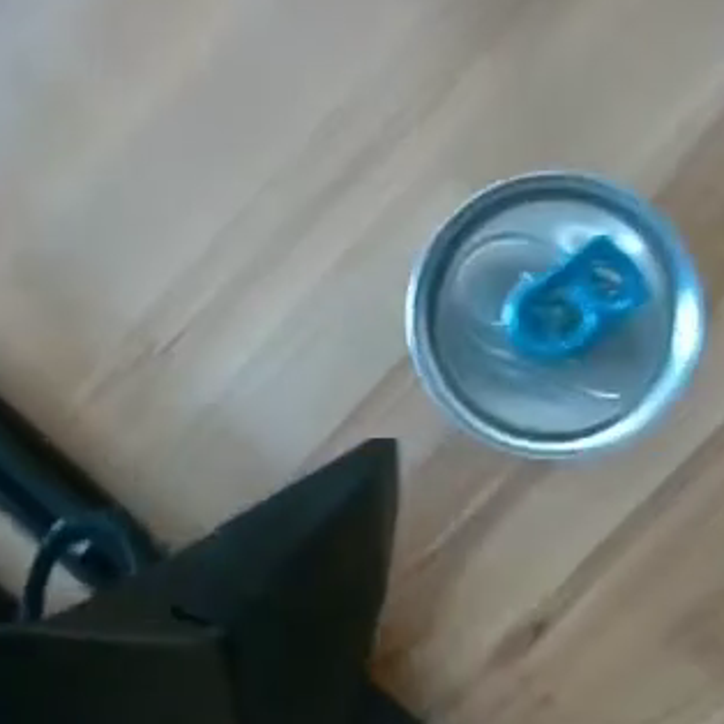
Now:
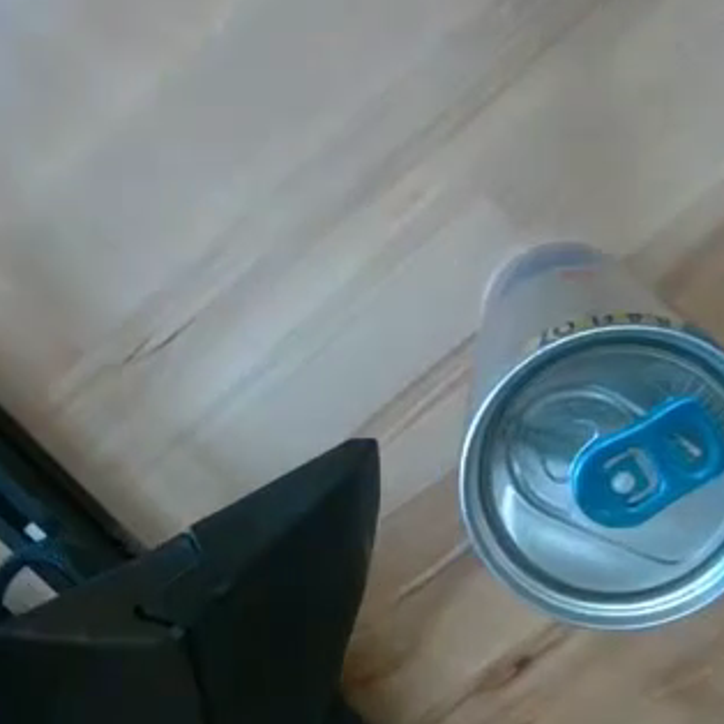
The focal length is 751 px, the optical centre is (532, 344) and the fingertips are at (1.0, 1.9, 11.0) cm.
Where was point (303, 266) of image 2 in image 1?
[290, 260]
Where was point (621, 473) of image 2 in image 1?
[553, 313]
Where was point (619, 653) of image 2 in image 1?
[634, 605]
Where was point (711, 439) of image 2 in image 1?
[628, 270]
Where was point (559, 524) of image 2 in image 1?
[511, 374]
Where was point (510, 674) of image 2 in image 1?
[528, 640]
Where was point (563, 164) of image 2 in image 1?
[519, 140]
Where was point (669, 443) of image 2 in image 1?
[590, 277]
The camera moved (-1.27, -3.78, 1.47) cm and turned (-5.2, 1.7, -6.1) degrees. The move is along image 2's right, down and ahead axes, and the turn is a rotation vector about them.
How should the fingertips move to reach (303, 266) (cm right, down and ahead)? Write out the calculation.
Match in image 1: (290, 260)
Lens distortion: small
Without the rotation = (290, 260) rotated by (5.2, -1.7, 6.1) degrees = (275, 162)
Shift in y = 162 - 266 = -104 px
Pixels from centre = 162 - 344 = -182 px
Depth = (focal length × move down - pixels from centre × move ahead) / shift = (751 × (-3.78) - (-182) × 1.47) / (-104) = (-2838.78 - (-267.54)) / (-104) = -2571.24 / (-104) = 24.7 cm
Right of the camera = (x - centre x) × depth / focal length = (303 - 532) × 24.7 / 751 = -7.5 cm
Down from the camera = (y - centre y) × depth / focal length = (266 - 344) × 24.7 / 751 = -2.6 cm
Offset = (right, down, depth) - fingertips = (-7.5, -2.6, 24.7) - (1.0, 1.9, 11.0) = (-8.5, -4.5, 13.7) cm
Between the fingers? no
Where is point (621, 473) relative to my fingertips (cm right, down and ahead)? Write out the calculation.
Match in image 1: (553, 313)
Lens distortion: small
Without the rotation = (553, 313) rotated by (5.2, -1.7, 6.1) degrees = (538, 246)
Shift in y = 246 - 473 = -227 px
Pixels from centre = 246 - 344 = -98 px
Depth = (focal length × move down - pixels from centre × move ahead) / shift = (751 × (-3.78) - (-98) × 1.47) / (-227) = (-2838.78 - (-144.06)) / (-227) = -2694.72 / (-227) = 11.9 cm
Right of the camera = (x - centre x) × depth / focal length = (621 - 532) × 11.9 / 751 = 1.4 cm
Down from the camera = (y - centre y) × depth / focal length = (473 - 344) × 11.9 / 751 = 2.0 cm
Offset = (right, down, depth) - fingertips = (1.4, 2.0, 11.9) - (1.0, 1.9, 11.0) = (0.4, 0.1, 0.9) cm
Between the fingers? maybe
